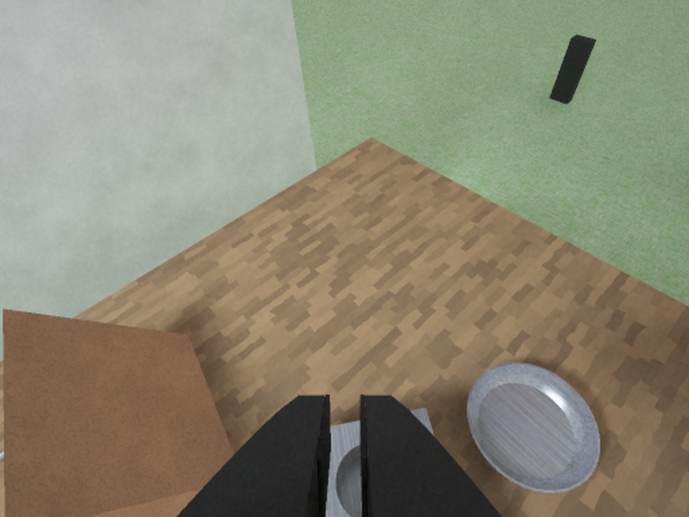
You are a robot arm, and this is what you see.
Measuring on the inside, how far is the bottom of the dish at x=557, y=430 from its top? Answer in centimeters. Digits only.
1.6

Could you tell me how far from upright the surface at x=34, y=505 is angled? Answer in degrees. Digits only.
34

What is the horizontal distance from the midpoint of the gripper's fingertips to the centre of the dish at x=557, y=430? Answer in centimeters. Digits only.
13.9

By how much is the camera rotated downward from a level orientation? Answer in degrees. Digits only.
50

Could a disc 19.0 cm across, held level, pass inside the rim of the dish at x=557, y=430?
No

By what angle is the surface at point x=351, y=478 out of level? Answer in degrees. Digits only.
0

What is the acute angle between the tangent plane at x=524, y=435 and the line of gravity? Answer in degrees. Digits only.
90

